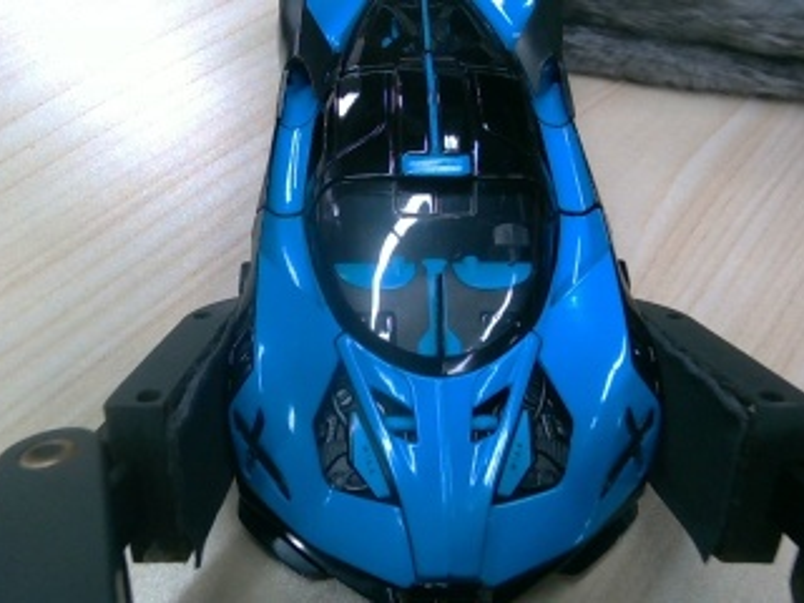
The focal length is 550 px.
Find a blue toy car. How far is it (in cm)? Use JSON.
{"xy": [445, 410], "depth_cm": 7.2}
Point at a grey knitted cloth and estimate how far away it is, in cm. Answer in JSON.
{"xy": [785, 48], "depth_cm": 14.6}
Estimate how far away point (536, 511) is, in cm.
6.9
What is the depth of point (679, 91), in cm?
15.3
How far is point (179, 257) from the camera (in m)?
0.124
